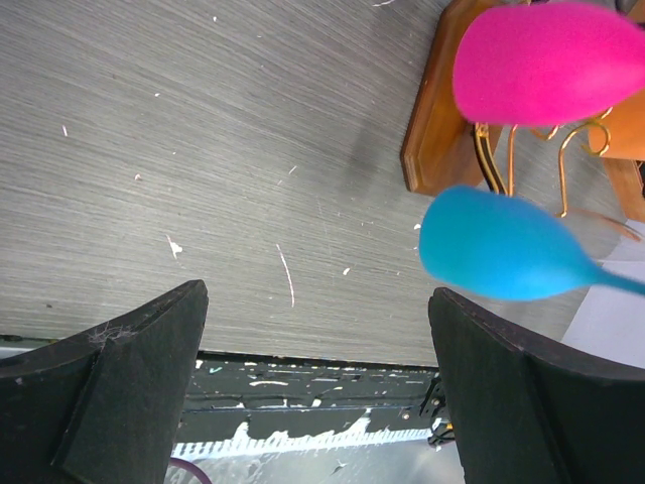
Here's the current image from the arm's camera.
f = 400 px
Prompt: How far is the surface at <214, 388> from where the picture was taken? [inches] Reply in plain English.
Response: About 16.5 inches.

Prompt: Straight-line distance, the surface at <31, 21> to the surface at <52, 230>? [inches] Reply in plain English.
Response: Estimated: 5.6 inches.

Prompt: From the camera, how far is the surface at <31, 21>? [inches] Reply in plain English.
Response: Maybe 9.9 inches.

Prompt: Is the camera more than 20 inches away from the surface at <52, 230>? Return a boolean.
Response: False

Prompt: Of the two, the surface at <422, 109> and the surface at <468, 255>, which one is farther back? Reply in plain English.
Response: The surface at <422, 109>.

